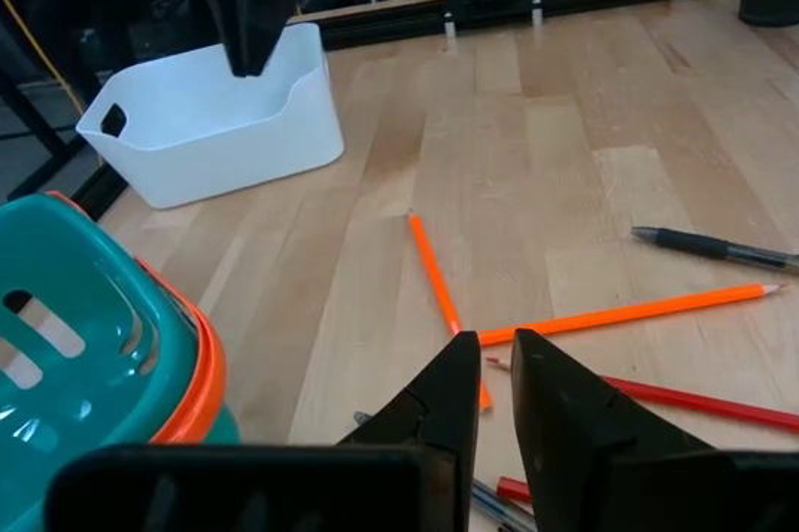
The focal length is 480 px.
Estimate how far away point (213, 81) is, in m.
0.468
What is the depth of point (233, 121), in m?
0.493
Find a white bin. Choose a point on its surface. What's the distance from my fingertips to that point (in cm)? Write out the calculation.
Where the fingertips would meet: pixel (497, 353), depth ≈ 11.0 cm
White bin: pixel (216, 111), depth ≈ 48.5 cm
Ahead = object depth - fingertip depth = 48.5 - 11.0 = 37.5 cm
Right of the fingertips ≈ -24.9 cm
Down from the fingertips ≈ -17.9 cm
Distance = √(ahead² + right² + down²) = √(37.5² + (-24.9)² + (-17.9)²) = 48.4 cm
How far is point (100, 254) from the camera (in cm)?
20.9
